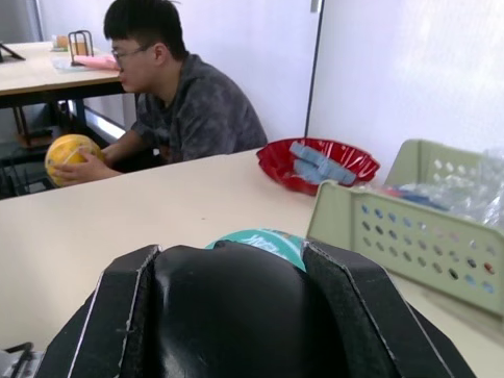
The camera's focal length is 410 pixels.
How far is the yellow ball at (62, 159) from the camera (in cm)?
132.1
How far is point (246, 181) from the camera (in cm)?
85.4
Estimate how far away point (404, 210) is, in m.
0.51
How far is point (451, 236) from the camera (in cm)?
48.1
